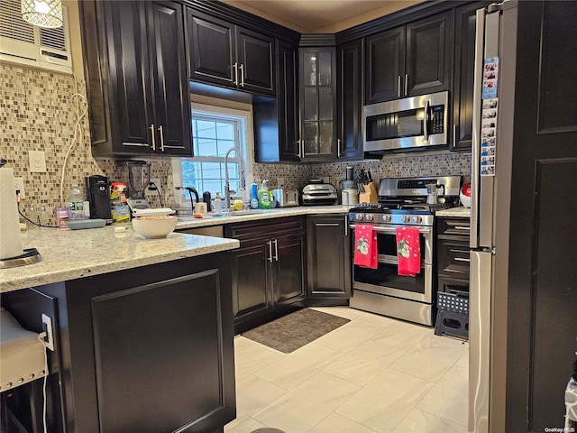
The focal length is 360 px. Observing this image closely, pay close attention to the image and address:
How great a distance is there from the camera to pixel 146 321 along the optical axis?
1.33 meters

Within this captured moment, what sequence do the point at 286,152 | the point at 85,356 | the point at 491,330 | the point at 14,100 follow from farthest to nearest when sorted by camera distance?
the point at 286,152 → the point at 14,100 → the point at 491,330 → the point at 85,356

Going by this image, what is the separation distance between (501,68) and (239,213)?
2208 mm

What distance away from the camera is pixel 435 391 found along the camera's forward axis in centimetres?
196

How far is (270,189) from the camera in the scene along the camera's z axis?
12.6 feet

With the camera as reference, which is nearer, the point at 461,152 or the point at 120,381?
the point at 120,381

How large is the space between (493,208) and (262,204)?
235 centimetres

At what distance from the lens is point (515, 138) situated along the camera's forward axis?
4.36ft

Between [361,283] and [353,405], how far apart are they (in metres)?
1.46

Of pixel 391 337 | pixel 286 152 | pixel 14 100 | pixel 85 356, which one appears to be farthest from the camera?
pixel 286 152

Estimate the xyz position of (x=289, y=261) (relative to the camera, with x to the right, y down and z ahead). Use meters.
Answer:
(0.01, 0.39, 3.18)

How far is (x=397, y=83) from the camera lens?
322 cm

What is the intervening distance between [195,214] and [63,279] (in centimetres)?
171

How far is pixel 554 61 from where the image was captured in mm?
1229

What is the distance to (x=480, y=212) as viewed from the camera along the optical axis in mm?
1445

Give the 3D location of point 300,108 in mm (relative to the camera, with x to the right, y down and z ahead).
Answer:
(122, -1080, 3623)

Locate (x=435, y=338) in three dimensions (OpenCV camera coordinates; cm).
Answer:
(107, 89, 264)

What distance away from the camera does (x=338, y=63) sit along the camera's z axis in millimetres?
3570

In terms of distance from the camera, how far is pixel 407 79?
3.16 metres

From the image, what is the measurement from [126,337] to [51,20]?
1699mm

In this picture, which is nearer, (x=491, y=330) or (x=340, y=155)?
(x=491, y=330)

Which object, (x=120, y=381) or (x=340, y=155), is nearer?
(x=120, y=381)

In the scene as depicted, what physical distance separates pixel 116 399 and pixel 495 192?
5.18 ft
